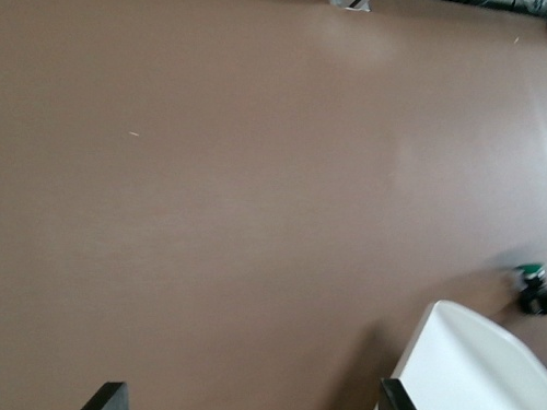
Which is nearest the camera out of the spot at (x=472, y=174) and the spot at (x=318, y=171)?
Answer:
the spot at (x=318, y=171)
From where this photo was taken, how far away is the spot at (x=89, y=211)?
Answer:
about 36.6 cm
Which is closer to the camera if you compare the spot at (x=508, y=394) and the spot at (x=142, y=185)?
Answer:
the spot at (x=142, y=185)
